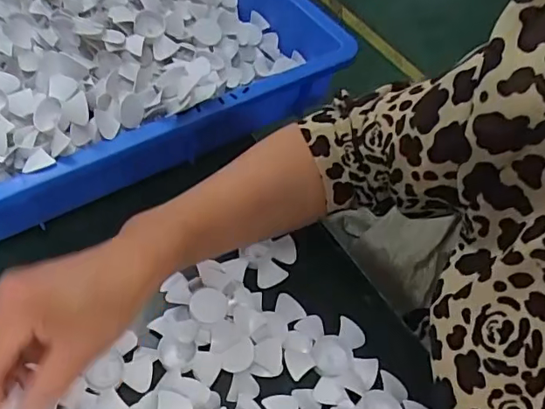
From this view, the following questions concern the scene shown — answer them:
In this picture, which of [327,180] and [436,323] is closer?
[436,323]

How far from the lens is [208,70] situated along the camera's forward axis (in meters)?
0.473

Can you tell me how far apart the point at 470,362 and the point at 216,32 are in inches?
16.20

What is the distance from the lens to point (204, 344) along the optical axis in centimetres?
39.7

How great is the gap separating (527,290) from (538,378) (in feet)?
0.143

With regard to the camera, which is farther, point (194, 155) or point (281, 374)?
point (194, 155)

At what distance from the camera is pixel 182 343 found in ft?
1.278

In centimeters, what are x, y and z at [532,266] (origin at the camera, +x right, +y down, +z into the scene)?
(13.0, 3.2, 27.0)

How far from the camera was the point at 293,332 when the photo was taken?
410 mm

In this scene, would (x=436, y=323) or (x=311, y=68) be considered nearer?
(x=436, y=323)

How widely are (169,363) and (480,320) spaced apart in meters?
0.224

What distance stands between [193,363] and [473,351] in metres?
0.202

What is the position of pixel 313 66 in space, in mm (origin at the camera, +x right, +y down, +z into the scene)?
(37, -136, 507)

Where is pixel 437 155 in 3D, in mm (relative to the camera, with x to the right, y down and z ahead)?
(100, -30, 325)

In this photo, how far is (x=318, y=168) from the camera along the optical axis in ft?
1.274

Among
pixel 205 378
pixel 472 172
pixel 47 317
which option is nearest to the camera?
pixel 47 317

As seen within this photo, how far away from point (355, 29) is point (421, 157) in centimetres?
182.6

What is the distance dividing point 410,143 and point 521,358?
143 mm

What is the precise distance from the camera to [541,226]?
27.3 cm

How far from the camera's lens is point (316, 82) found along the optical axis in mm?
525

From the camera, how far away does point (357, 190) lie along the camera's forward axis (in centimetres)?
40.0

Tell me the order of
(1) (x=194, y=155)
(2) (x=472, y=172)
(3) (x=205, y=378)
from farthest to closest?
(1) (x=194, y=155) > (3) (x=205, y=378) > (2) (x=472, y=172)

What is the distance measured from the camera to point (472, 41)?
103.56 inches
